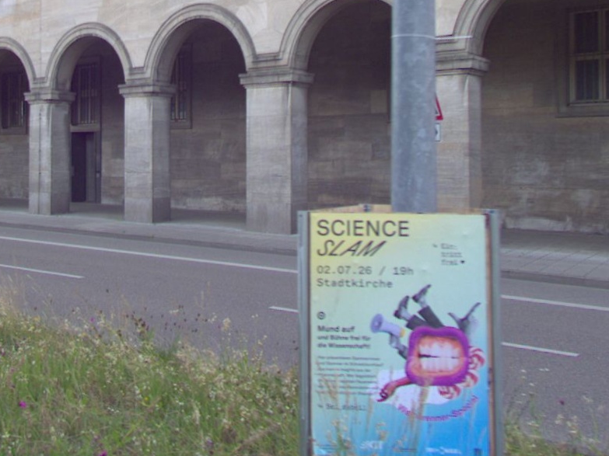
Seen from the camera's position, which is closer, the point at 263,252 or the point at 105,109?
the point at 263,252

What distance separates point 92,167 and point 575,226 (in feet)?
47.3

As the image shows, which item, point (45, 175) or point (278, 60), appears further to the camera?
point (45, 175)

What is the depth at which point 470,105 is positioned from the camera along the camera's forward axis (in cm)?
1441

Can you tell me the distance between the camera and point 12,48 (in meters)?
20.4

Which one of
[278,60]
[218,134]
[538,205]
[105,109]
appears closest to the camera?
[278,60]

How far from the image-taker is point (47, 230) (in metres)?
17.7

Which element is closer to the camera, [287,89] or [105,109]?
[287,89]

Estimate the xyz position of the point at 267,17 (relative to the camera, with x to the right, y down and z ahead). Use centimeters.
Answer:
(-75, -432, 1628)

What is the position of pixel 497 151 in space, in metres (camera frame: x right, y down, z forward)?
(4.01, -1.65, 17.75)

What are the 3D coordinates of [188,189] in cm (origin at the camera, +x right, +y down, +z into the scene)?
(-328, -102, 2197)

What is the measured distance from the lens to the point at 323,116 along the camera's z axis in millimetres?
19708

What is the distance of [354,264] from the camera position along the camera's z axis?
537 inches

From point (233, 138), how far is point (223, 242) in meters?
6.25

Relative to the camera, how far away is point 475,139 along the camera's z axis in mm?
14684

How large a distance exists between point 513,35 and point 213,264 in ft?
28.9

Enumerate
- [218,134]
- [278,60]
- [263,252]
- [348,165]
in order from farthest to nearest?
[218,134], [348,165], [278,60], [263,252]

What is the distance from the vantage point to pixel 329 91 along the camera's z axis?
19.6 metres

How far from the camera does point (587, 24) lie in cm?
1683

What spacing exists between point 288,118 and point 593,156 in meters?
5.99

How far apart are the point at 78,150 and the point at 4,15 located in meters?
5.36

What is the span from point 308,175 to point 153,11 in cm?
535

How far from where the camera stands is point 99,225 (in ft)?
59.7
